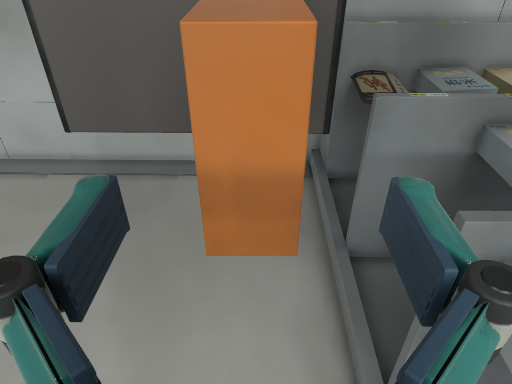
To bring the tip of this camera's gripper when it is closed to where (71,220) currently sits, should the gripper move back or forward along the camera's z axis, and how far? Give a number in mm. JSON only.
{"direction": "back", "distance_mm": 28}

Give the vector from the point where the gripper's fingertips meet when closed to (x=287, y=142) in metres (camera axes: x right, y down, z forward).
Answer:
(0.016, -0.027, 0.039)

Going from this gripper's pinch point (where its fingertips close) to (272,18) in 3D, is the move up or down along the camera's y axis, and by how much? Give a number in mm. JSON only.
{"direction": "up", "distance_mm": 74}

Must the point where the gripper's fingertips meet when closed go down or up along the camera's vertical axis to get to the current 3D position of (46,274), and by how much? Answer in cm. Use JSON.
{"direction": "down", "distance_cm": 1.9}

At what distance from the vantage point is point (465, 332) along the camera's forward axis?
0.08 meters

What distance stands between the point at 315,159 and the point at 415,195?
3.742 ft

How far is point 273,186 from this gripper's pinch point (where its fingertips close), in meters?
0.06

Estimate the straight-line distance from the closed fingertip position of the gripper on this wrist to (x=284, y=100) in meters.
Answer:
0.05

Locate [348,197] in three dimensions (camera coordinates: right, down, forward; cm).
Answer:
(28.3, 1.7, 112.3)

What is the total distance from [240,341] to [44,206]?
76.7 centimetres

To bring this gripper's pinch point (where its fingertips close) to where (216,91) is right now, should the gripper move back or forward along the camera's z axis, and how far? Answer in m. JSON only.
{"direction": "forward", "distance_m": 0.025}

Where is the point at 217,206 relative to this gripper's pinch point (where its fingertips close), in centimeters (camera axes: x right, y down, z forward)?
(-2.0, 0.4, 6.1)

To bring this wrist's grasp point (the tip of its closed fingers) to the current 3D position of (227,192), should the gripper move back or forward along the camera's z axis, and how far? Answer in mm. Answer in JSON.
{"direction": "forward", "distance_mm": 56}

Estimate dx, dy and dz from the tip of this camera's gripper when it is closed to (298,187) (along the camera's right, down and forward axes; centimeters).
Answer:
(2.3, -0.6, 5.3)

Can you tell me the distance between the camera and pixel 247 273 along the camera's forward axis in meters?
0.90

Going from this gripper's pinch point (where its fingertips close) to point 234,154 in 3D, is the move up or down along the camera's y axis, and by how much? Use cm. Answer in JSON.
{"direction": "up", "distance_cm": 2.2}

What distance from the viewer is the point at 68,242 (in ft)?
0.33

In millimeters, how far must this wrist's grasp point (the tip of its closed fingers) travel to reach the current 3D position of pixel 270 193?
57

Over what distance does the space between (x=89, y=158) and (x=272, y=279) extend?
0.86m

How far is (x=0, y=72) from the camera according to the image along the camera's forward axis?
1.16 m
